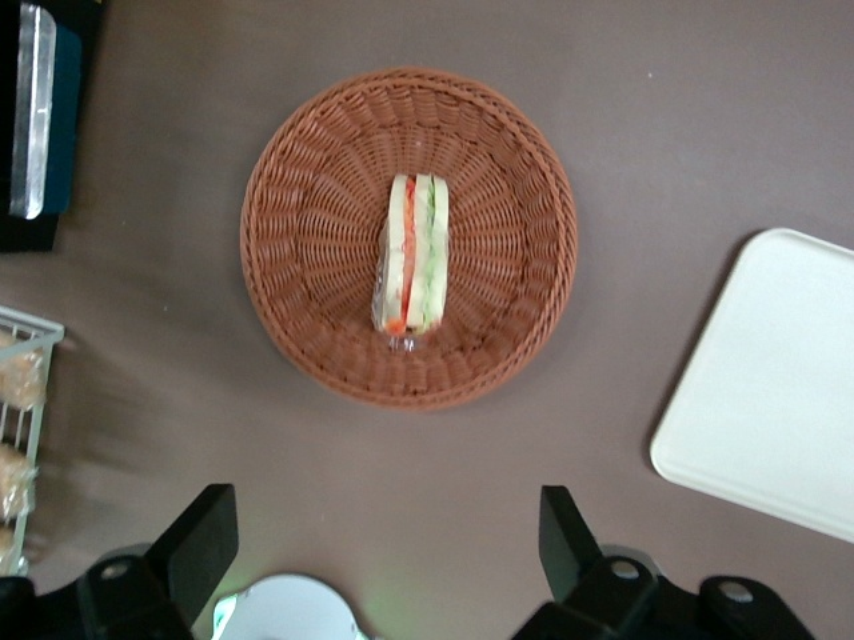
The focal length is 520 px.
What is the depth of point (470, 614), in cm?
58.4
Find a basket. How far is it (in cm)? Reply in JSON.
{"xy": [315, 206], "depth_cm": 48.8}
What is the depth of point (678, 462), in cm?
52.5
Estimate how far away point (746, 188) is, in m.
0.471
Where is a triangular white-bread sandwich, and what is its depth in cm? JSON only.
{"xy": [416, 227], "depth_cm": 42.6}
